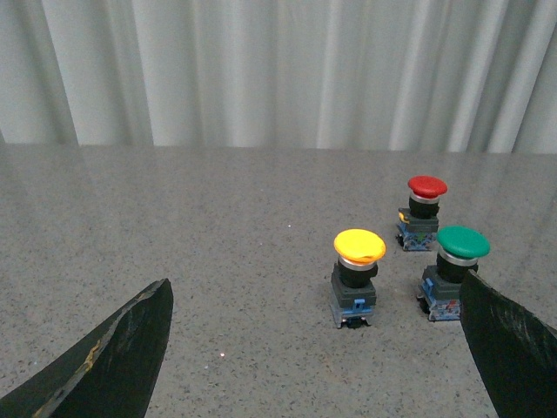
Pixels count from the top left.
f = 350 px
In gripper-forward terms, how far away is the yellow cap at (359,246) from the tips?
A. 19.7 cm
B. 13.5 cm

B. 13.5 cm

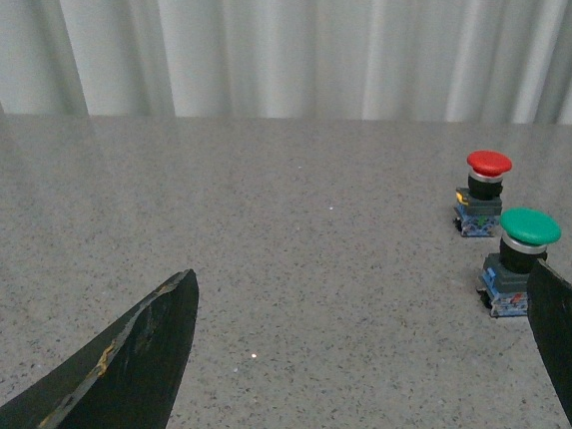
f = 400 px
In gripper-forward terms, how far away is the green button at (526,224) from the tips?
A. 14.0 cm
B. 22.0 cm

A. 14.0 cm

